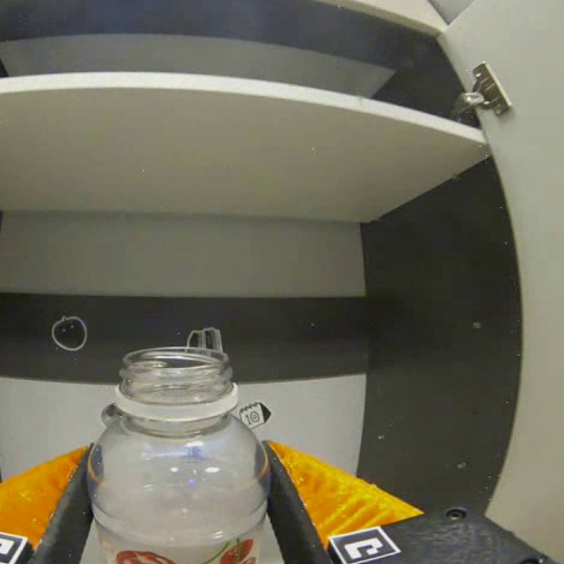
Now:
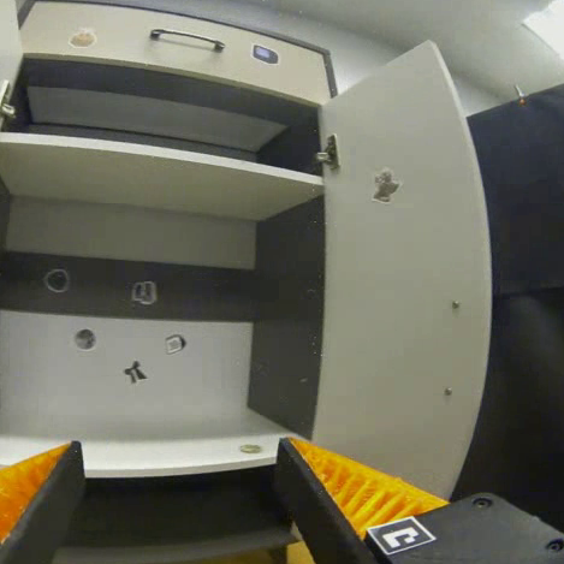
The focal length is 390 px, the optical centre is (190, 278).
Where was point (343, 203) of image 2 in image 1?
[529, 164]
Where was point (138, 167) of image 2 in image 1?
[165, 126]
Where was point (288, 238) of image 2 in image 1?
[412, 242]
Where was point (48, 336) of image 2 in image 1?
[64, 413]
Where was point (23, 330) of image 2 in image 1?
[28, 405]
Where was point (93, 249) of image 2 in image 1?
[119, 281]
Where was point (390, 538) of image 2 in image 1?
on the gripper
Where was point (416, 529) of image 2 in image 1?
on the gripper
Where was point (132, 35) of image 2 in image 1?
out of view
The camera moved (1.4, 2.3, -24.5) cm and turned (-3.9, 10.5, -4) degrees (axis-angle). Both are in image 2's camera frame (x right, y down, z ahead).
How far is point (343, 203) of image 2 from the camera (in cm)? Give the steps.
In image 1: (529, 164)
Lens distortion: too large to triangulate
Depth ~ 47.2 cm
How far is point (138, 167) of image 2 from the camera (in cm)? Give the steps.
In image 1: (165, 126)
Lens distortion: too large to triangulate
Depth ~ 48.1 cm
